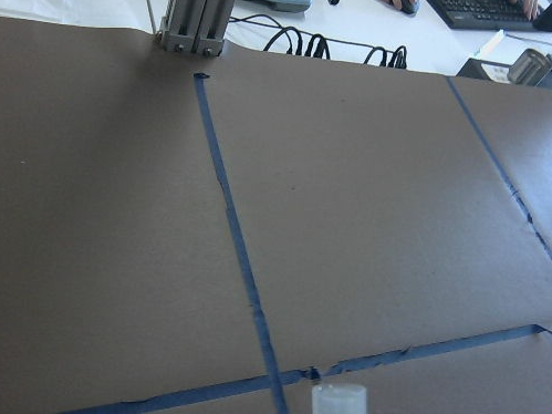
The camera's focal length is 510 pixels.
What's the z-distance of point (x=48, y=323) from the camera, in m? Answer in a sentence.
Point (x=48, y=323) sits 0.371 meters from the camera.

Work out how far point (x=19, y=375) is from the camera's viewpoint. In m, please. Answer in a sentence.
Point (x=19, y=375) is at a depth of 0.345 meters.

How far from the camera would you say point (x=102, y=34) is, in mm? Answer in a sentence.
The range from the camera to point (x=102, y=34) is 565 millimeters.

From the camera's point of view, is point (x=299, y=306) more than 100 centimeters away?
no

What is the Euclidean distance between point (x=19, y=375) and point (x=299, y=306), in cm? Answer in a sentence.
A string stretched from point (x=19, y=375) to point (x=299, y=306) would measure 21.5 centimeters.

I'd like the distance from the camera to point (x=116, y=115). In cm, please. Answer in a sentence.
Point (x=116, y=115) lies at roughly 50.5 centimeters from the camera.

